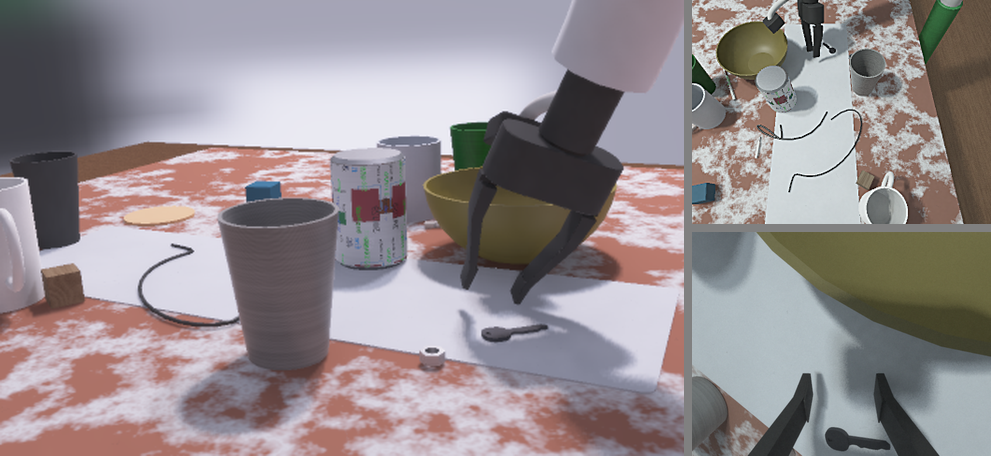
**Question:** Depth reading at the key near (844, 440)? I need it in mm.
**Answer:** 158

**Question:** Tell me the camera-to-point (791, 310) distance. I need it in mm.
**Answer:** 141

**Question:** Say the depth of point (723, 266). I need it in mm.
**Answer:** 151

